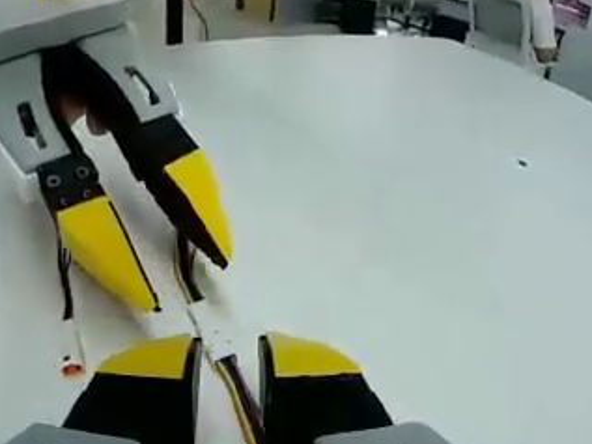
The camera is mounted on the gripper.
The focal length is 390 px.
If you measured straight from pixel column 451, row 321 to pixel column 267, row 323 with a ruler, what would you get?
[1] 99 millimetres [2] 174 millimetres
[1] 99 millimetres
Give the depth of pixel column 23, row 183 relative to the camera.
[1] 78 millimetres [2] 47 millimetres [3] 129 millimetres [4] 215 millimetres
[3] 129 millimetres
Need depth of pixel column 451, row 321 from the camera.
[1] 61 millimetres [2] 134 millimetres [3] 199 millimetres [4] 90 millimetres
[3] 199 millimetres
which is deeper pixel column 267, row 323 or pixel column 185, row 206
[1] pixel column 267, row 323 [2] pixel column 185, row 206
[1] pixel column 267, row 323
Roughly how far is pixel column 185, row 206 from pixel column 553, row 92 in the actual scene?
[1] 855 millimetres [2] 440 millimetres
[1] 855 millimetres
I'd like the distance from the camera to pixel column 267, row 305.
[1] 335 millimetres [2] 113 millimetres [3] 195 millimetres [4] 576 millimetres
[3] 195 millimetres
